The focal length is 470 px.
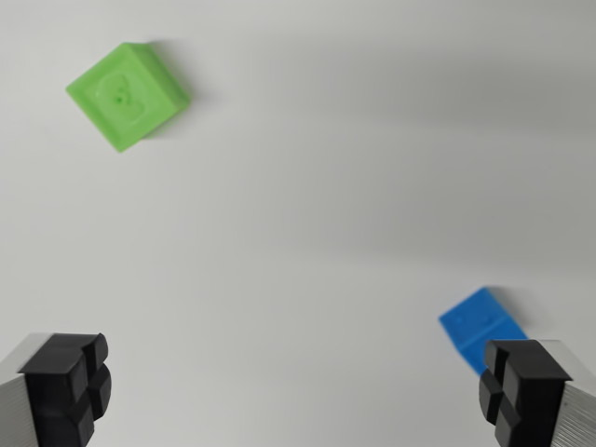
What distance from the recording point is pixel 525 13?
36.4 cm

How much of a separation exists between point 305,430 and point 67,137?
1.188 feet

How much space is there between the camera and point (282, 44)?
36.7cm

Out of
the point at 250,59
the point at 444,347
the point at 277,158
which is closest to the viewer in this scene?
the point at 250,59

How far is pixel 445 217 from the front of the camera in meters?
0.419

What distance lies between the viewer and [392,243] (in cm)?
42.6

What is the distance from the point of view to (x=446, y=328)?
43.3cm

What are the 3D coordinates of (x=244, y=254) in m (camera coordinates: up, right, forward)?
(-0.027, -0.055, 0.425)

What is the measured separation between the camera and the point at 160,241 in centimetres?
41.9

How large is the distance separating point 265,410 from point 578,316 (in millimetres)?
321

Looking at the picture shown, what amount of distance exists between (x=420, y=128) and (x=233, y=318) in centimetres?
24.1

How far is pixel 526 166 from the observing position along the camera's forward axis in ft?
1.329

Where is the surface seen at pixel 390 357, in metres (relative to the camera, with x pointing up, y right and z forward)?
(-0.130, 0.084, 0.467)

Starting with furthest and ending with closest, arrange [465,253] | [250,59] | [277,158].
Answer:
[465,253] → [277,158] → [250,59]

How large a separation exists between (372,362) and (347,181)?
188mm

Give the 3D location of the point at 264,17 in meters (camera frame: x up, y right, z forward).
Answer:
(0.158, -0.031, 0.360)

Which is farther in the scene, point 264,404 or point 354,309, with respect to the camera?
point 264,404

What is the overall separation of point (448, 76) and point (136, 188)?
0.273m

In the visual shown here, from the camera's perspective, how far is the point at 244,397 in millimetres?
478

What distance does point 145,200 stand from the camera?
0.406 meters

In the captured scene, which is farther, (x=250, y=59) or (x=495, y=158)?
(x=495, y=158)

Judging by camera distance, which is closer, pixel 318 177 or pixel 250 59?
pixel 250 59

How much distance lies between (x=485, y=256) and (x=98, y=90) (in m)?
0.348
